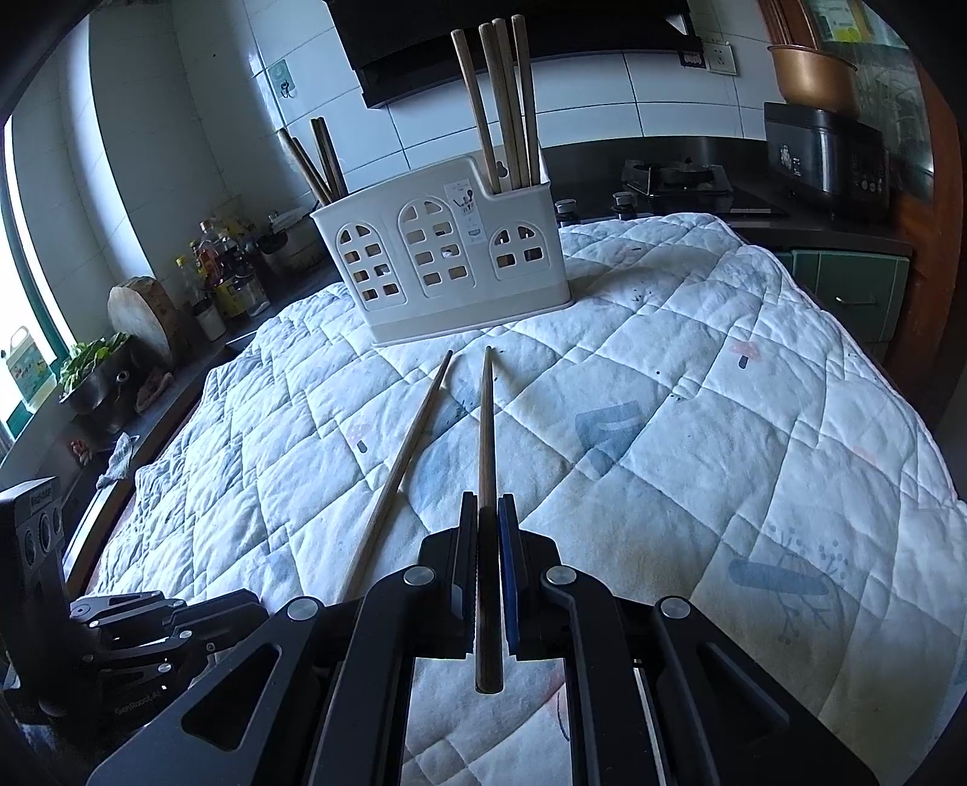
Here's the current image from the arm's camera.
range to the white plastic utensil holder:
276 mm
